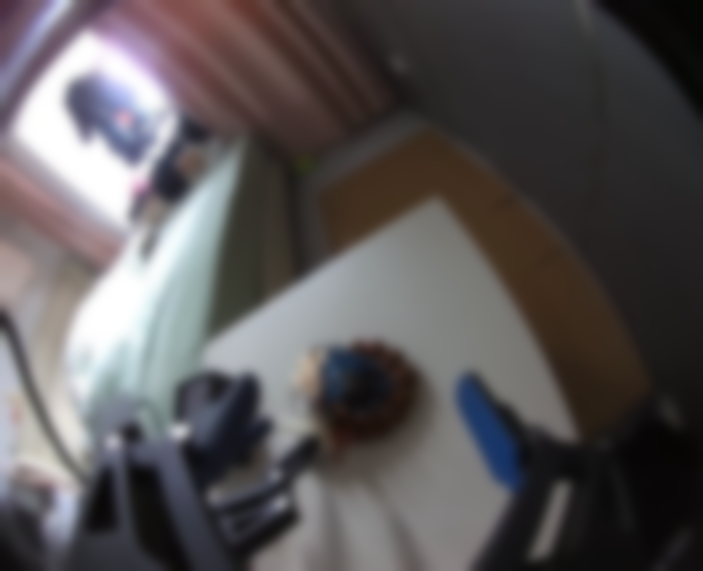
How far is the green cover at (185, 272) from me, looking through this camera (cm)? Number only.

67.9

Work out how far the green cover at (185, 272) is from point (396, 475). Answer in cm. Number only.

75.8

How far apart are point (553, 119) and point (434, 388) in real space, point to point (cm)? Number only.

57.4

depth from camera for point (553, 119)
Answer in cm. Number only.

34.5

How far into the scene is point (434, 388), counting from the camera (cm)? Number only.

20.9

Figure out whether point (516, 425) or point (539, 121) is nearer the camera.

point (516, 425)

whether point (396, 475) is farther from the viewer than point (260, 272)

No

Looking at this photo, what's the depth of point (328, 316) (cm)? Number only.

30.5

